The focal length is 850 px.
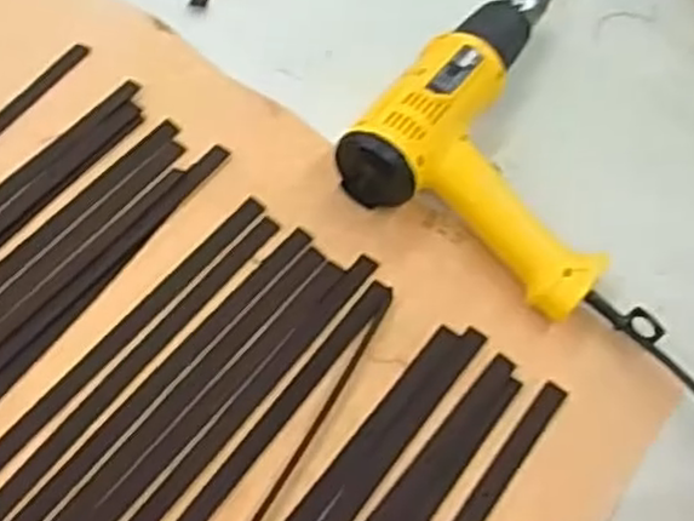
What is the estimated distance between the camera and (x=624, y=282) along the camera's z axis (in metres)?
0.69

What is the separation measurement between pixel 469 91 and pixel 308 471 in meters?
0.31

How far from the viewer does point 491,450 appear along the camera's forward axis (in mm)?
594

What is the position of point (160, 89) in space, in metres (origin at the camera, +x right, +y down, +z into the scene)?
(-0.156, -0.144, 0.691)

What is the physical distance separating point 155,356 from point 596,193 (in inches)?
14.98

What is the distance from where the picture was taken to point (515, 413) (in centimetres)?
61.0

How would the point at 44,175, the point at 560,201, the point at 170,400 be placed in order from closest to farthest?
1. the point at 170,400
2. the point at 44,175
3. the point at 560,201

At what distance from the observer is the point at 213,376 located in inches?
23.10

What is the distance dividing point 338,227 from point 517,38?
229mm

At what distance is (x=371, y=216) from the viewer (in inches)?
26.53

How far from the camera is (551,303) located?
642 mm

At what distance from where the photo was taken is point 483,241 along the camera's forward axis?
669 millimetres

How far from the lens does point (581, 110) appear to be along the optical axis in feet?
2.49

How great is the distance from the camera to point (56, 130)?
0.66 metres

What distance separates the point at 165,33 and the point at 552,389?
422mm

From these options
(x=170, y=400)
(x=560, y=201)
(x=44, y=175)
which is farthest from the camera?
(x=560, y=201)

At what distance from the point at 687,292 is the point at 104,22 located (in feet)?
1.68

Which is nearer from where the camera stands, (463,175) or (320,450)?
(320,450)

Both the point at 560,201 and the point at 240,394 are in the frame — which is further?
the point at 560,201

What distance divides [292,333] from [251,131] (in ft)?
0.59

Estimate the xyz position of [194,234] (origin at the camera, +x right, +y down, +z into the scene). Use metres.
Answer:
(-0.115, -0.020, 0.628)

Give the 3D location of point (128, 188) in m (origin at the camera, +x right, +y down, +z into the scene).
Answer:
(-0.171, -0.056, 0.646)
